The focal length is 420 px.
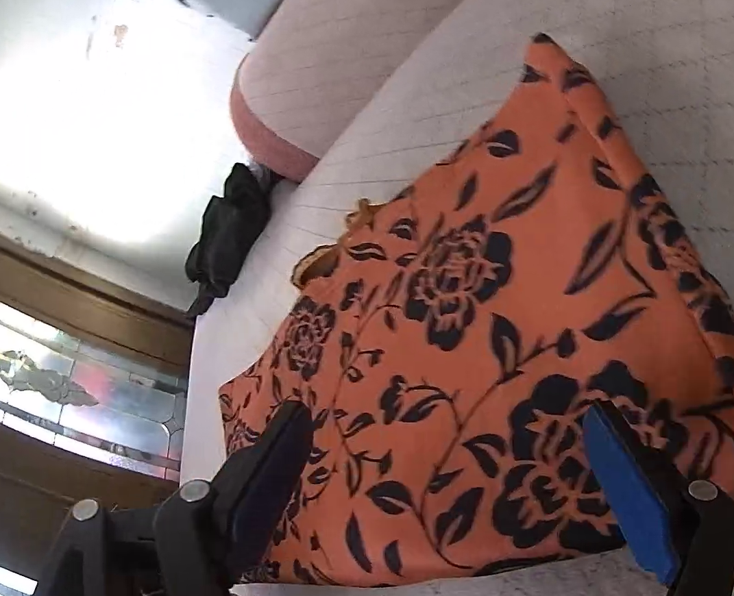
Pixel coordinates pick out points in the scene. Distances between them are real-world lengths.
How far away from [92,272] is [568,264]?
5.023ft

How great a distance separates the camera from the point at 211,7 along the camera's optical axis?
621 millimetres

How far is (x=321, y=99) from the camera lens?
61.6 centimetres

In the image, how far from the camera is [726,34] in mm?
122

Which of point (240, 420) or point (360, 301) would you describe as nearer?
point (360, 301)

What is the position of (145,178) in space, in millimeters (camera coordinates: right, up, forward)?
(-665, 337, 1085)

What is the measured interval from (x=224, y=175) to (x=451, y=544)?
113.0 centimetres

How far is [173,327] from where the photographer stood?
135.9 centimetres

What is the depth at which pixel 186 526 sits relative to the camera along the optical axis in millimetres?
66

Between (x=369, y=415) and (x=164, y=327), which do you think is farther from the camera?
(x=164, y=327)

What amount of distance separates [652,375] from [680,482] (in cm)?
4.7

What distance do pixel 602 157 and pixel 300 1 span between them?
0.612m

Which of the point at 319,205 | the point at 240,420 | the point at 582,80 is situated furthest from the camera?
the point at 319,205

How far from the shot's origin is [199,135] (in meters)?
0.990

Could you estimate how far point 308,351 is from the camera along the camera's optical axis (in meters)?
0.343

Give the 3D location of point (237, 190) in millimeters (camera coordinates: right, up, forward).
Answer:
(-249, 198, 752)

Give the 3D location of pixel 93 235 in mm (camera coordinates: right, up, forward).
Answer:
(-970, 205, 1240)

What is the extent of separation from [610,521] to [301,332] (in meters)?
0.291

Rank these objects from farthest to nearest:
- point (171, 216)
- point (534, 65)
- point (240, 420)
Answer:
1. point (171, 216)
2. point (240, 420)
3. point (534, 65)

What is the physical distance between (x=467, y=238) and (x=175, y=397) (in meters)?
1.287

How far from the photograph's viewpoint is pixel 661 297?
105 millimetres

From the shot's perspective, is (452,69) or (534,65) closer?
(534,65)

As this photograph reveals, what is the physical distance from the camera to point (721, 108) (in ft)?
0.404
